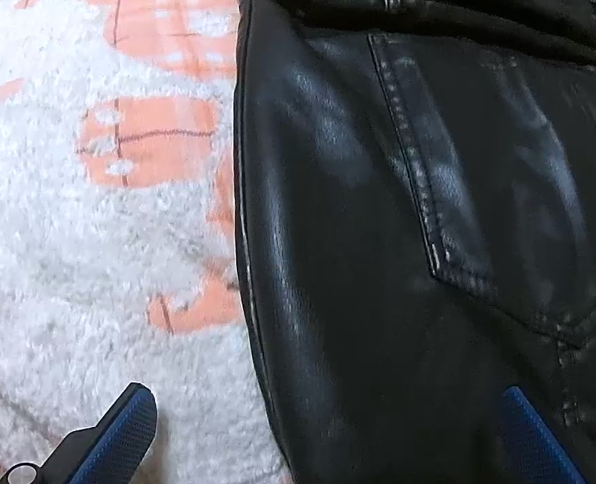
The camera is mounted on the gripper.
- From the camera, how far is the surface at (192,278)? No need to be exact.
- 137 millimetres
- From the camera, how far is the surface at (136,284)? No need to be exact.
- 132 millimetres
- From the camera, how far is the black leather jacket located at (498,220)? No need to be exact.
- 151 millimetres
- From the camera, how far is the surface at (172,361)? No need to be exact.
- 125 millimetres
